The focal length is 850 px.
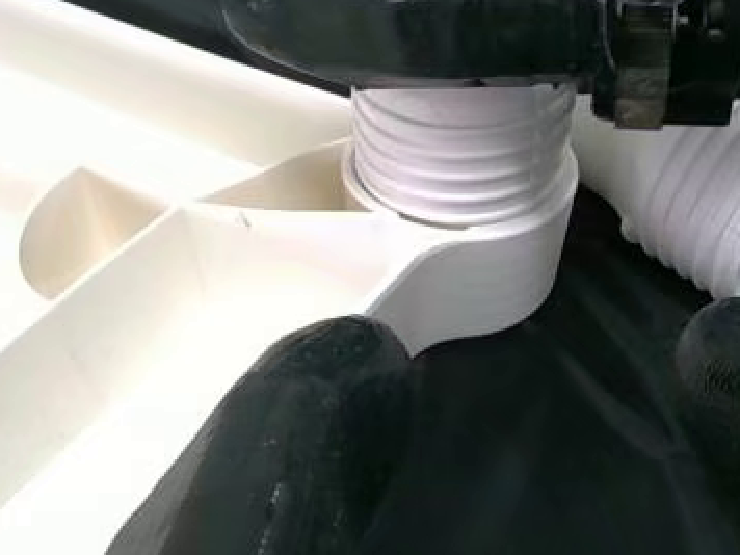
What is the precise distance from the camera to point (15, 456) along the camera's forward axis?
14.5 cm

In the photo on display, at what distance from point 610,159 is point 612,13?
8.8 cm

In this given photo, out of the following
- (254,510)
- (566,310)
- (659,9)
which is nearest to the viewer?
(254,510)

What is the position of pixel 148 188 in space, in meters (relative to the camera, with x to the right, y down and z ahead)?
(-0.049, -0.020, 0.196)

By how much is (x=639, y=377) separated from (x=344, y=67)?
0.319ft

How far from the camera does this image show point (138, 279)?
0.170 metres

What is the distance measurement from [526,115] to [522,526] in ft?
0.249

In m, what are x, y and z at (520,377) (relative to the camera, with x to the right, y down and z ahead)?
(0.033, 0.022, 0.182)

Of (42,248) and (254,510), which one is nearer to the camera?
(254,510)

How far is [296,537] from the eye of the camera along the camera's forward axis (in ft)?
0.206

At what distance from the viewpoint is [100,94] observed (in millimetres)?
228

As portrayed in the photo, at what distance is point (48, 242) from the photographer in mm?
191

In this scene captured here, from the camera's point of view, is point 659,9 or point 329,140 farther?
point 329,140

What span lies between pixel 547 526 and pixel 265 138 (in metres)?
0.110

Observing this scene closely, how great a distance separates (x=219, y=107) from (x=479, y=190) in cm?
8.0

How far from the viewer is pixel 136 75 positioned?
21.9cm

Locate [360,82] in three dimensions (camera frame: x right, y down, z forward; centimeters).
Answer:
(-0.1, -3.2, 13.9)

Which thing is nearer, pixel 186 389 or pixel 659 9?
pixel 659 9

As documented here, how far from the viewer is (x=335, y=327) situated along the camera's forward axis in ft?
0.302

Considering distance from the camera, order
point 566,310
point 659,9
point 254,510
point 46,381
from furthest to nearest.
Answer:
point 566,310
point 46,381
point 659,9
point 254,510

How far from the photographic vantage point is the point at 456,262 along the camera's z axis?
162 millimetres

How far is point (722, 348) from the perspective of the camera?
85 mm

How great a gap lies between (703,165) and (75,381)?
0.137 meters
